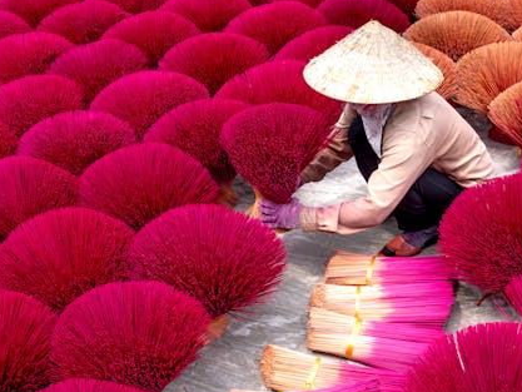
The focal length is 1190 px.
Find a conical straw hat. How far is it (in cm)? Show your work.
Position in the image: (372, 68)
Endpoints: (304, 68), (438, 69)
Apparent size = sqrt((438 - 304)^2 + (69 - 68)^2) = 134 px
Actual size ≈ 39.8 cm
Distance = focal length * actual size / apparent size = 1190 * 39.8 / 134 = 353.4 cm
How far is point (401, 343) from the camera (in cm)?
337.4
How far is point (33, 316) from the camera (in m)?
3.10
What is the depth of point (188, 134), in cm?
389.2
